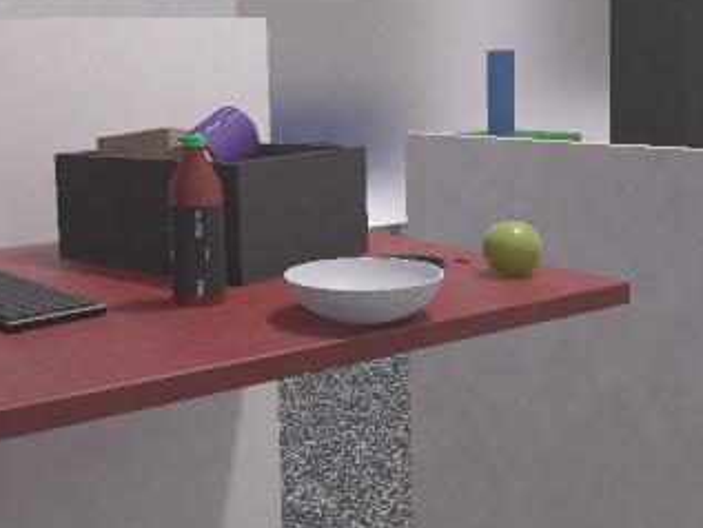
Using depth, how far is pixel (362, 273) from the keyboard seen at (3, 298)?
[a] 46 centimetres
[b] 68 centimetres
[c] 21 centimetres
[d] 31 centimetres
a
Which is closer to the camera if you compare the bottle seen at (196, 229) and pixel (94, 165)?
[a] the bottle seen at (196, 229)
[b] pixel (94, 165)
a
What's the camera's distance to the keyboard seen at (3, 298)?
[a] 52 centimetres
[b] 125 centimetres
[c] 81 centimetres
b
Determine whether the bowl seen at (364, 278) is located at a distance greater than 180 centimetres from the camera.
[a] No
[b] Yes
a
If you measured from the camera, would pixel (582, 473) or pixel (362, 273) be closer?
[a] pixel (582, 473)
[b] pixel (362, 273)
b
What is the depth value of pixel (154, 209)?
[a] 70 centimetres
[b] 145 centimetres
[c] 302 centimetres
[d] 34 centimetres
b
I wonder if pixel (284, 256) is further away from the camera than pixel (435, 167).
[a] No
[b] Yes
a
